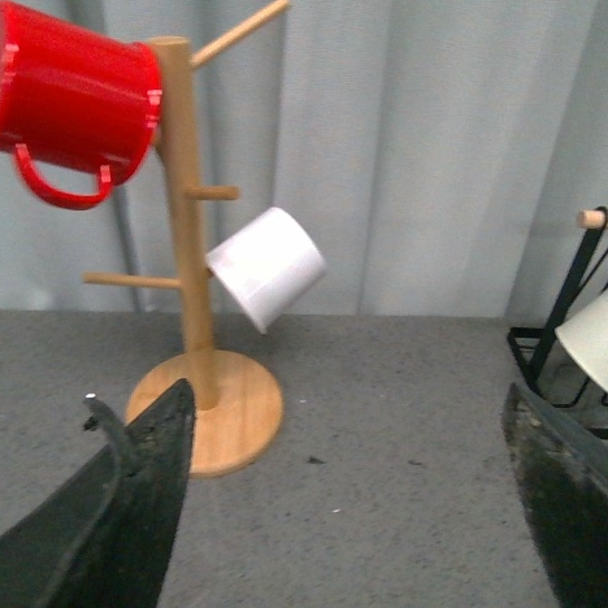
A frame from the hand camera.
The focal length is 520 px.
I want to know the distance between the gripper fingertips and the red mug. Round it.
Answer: 8 inches
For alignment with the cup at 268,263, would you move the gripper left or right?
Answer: left
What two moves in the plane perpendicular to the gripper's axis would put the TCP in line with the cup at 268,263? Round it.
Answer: left 1 inch, then down 3 inches
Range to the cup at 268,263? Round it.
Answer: 14 inches
